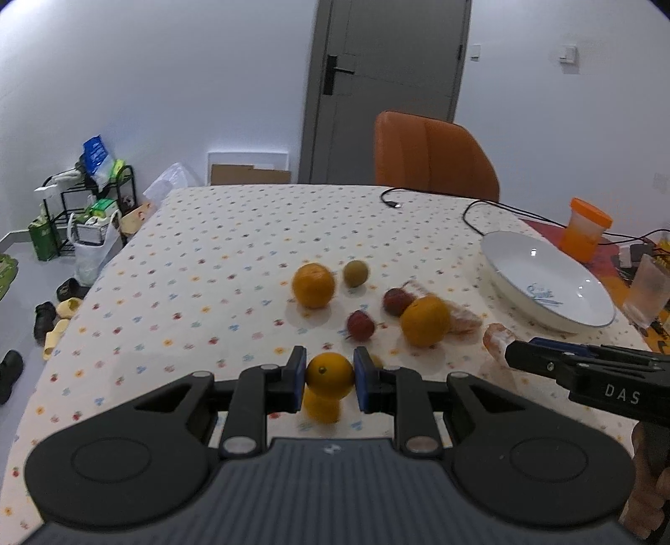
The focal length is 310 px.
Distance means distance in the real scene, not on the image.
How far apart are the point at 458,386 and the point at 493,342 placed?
0.144 m

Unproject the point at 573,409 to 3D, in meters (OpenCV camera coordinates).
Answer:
(0.211, 0.113, 0.194)

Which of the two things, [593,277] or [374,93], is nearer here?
[593,277]

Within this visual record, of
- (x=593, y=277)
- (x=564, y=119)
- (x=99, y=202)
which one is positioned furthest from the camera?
(x=99, y=202)

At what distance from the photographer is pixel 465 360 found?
24.0cm

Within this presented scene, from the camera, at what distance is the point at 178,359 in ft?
0.678

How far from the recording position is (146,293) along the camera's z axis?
26.0 cm

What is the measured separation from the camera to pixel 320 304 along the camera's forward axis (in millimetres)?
267

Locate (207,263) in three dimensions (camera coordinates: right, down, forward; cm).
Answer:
(-13.2, -1.7, 31.2)

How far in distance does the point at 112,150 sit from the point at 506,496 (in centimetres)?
204.3

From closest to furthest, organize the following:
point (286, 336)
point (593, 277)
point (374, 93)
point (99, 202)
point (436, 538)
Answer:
1. point (436, 538)
2. point (286, 336)
3. point (593, 277)
4. point (99, 202)
5. point (374, 93)

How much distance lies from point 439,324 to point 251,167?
158.1cm

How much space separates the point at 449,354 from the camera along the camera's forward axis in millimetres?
244

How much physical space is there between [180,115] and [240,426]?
1801 mm

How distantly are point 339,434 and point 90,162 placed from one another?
5.892 ft

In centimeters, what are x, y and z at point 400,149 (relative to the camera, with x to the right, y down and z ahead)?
(15.6, -29.6, 65.4)

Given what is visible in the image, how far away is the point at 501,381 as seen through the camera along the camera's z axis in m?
0.220

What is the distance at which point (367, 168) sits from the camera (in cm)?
173.5

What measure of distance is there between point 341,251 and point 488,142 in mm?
1420

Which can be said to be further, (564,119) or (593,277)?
(564,119)

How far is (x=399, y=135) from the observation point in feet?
2.158

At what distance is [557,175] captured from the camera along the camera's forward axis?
93.5 cm
